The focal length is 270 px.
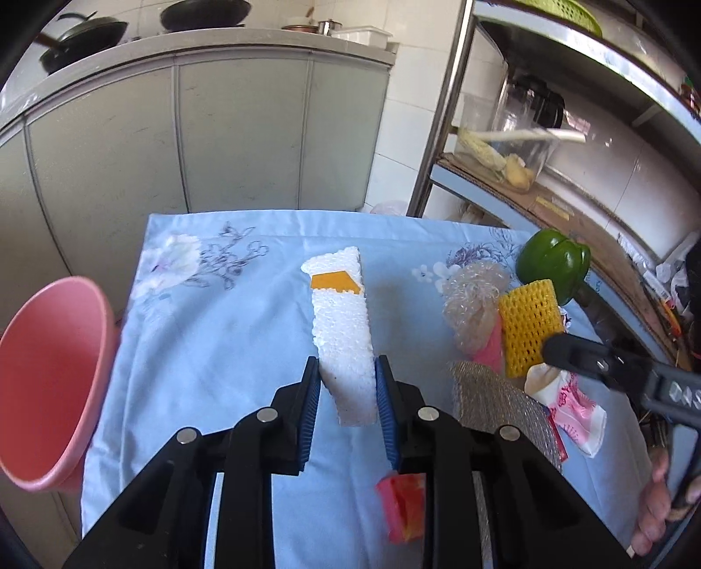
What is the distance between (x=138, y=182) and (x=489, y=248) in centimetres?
74.5

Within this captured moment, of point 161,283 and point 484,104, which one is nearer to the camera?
point 161,283

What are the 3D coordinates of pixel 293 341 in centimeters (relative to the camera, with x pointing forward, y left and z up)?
(19.0, 3.9, -3.2)

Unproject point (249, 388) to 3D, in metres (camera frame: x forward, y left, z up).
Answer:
(0.160, 0.064, -0.059)

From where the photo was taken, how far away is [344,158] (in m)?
0.942

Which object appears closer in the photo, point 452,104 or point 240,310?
point 240,310

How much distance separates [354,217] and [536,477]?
28.4 cm

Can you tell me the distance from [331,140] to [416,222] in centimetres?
72.0

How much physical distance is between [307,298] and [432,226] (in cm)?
18.2

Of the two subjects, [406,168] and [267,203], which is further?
[406,168]

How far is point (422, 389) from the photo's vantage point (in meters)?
0.180

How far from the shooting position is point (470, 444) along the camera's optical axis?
0.220 feet

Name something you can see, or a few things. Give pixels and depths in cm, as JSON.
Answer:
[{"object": "long white foam block", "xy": [344, 333], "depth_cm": 12.7}, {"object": "blue flower cloth", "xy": [210, 350], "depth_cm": 17.2}]

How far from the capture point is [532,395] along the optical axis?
150 mm

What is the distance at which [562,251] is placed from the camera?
22.4 centimetres

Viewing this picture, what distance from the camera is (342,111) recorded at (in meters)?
0.780

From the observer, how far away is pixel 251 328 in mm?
191

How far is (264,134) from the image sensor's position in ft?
2.149
